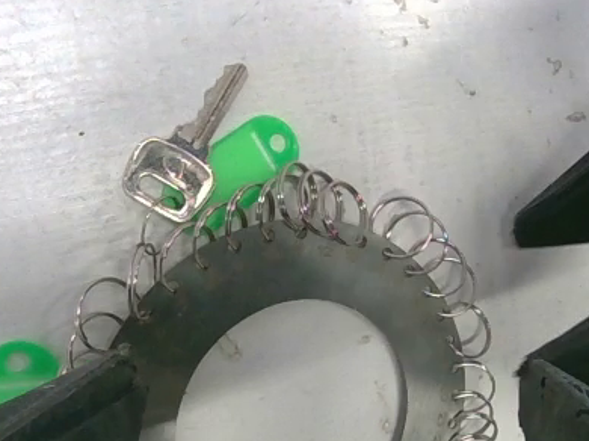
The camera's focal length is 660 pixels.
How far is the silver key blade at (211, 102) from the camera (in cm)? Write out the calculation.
Physical size ≈ 2.9 cm
Opposite edges: (189, 145), (232, 64)
Size in pixels = √((232 − 189)² + (145 − 64)²) = 92 px
Depth = focal length × physical size / size in pixels = 660 × 2.9 / 92 = 20.8 cm
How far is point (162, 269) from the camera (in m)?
0.201
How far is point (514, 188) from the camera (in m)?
0.263
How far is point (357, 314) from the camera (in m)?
0.236
